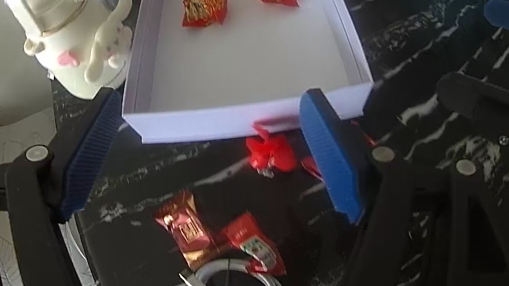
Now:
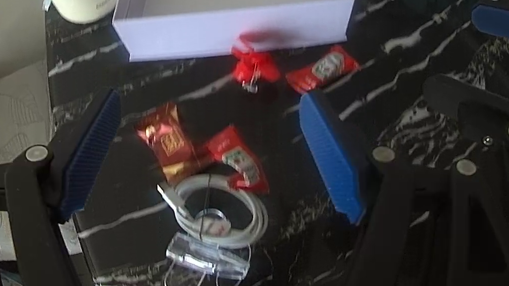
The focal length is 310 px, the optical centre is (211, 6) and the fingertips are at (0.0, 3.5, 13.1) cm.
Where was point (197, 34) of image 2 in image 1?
[210, 124]
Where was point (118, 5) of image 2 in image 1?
[125, 94]
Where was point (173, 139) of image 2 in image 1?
[192, 228]
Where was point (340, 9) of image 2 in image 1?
[358, 92]
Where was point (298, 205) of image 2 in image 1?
[313, 281]
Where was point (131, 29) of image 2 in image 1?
[141, 120]
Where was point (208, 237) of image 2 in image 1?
out of view
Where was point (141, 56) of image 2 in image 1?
[153, 139]
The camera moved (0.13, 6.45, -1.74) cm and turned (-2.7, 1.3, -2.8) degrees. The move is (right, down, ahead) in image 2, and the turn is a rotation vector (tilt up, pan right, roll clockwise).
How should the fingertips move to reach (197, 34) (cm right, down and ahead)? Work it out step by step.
Same point in image 1: (210, 124)
Lens distortion: too large to triangulate
Estimated depth ≈ 27.8 cm
Right of the camera = (x - centre x) × depth / focal length = (197 - 211) × 27.8 / 310 = -1.3 cm
Down from the camera = (y - centre y) × depth / focal length = (34 - 6) × 27.8 / 310 = 2.5 cm
Offset = (right, down, depth) - fingertips = (-1.3, 2.5, 27.8) - (0.0, 3.5, 13.1) = (-1.3, -1.0, 14.7) cm
Is that point where the fingertips would close? no
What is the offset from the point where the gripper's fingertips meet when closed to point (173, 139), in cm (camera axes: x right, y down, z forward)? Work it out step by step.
Same point in image 1: (192, 228)
Lens distortion: too large to triangulate
Estimated depth ≈ 23.3 cm
Right of the camera ≈ -3.1 cm
Down from the camera ≈ 10.8 cm
Offset = (right, down, depth) - fingertips = (-3.1, 10.8, 23.3) - (0.0, 3.5, 13.1) = (-3.1, 7.3, 10.2) cm
Is that point where the fingertips would close? no
